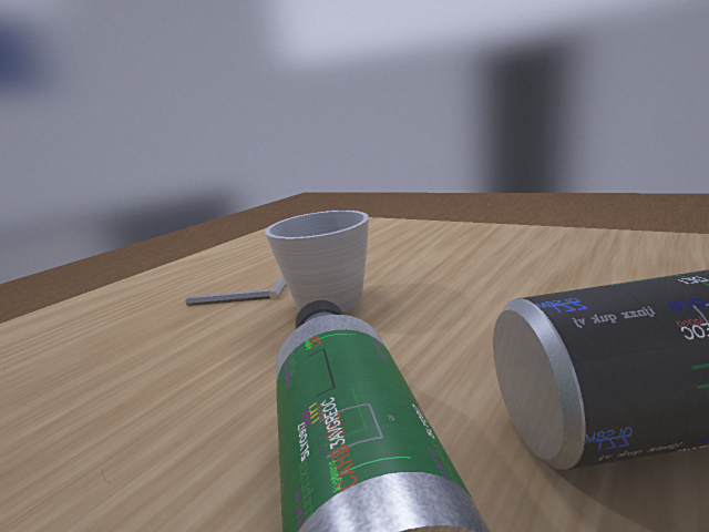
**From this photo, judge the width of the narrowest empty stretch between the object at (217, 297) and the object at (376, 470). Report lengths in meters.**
0.118

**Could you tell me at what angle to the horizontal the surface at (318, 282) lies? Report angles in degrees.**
78

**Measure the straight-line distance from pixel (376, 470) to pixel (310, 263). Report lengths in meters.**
0.195

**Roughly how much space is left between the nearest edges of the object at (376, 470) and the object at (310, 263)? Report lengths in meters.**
0.053

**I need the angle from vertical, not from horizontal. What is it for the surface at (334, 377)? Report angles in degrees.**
82

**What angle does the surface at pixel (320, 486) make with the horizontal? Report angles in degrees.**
29

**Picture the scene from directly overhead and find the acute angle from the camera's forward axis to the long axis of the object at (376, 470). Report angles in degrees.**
10

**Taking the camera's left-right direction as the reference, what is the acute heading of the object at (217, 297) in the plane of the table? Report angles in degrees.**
4

